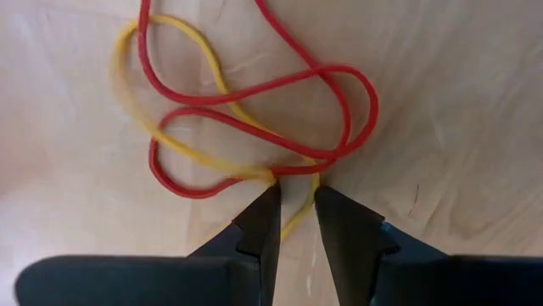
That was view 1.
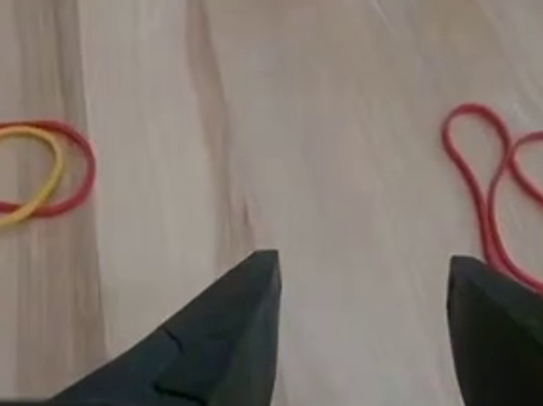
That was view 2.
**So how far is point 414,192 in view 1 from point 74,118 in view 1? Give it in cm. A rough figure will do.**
12

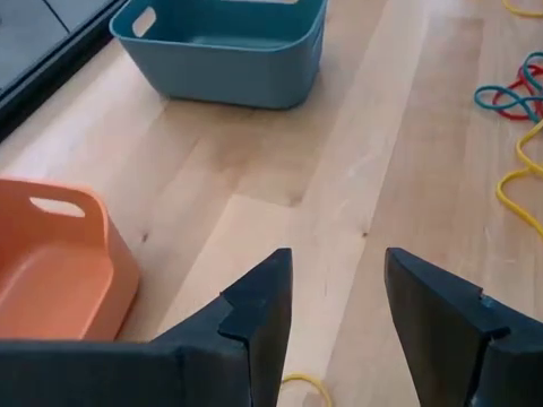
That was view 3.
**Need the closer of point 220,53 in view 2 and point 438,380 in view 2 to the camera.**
point 438,380 in view 2

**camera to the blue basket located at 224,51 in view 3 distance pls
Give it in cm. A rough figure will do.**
25

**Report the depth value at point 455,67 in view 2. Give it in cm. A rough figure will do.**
24

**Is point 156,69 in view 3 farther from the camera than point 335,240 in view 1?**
yep

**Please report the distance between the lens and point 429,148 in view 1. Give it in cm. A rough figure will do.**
9

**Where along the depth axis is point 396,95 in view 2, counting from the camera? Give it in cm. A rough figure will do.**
23

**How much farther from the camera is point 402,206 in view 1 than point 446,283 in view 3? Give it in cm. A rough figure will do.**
3

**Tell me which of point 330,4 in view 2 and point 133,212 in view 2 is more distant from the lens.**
point 330,4 in view 2

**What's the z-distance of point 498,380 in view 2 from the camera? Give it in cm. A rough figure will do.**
8

